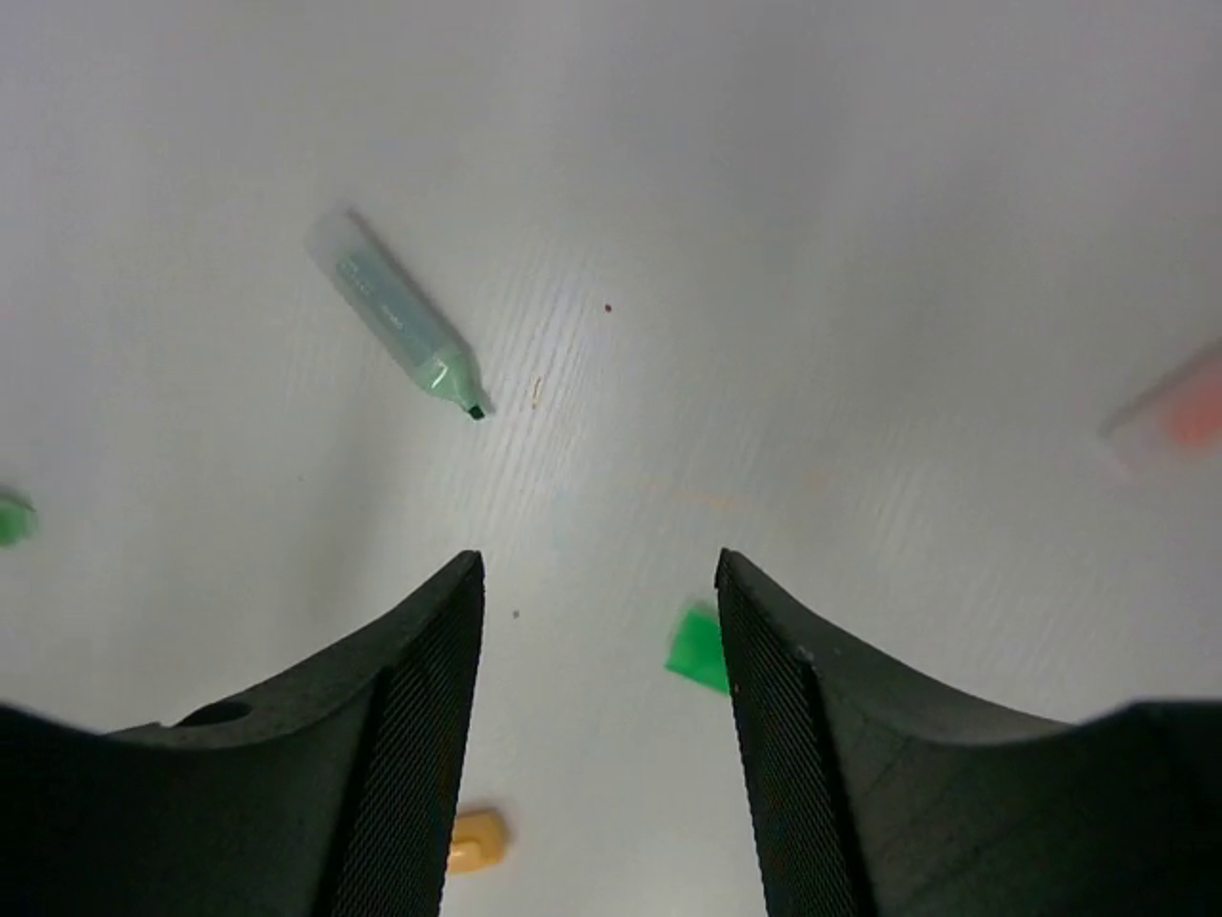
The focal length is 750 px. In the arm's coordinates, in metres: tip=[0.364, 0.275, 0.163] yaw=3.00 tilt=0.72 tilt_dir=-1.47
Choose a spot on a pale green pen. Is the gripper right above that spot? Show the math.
Pale green pen: at (430, 352)
Where the gripper would land: (680, 450)
Error right in the image ≈ -0.100 m
Error up in the image ≈ 0.039 m
Image right, in the arm's axes = (cos(yaw), sin(yaw)) = (cos(3.00), sin(3.00)) = (-0.990, 0.141)
Image up, in the arm's axes = (-sin(yaw), cos(yaw)) = (-0.141, -0.990)
Move = error right * image right + error up * image up = -0.100 * (-0.990, 0.141) + 0.039 * (-0.141, -0.990) = (0.094, -0.053) m
Target = tip + move = (0.364, 0.275) + (0.094, -0.053) = (0.458, 0.222) m
Length of the move = sqrt(0.094^2 + (-0.053)^2) = 0.108 m
Lined up (within 0.02 m)? 0.108 >= 0.02, so no
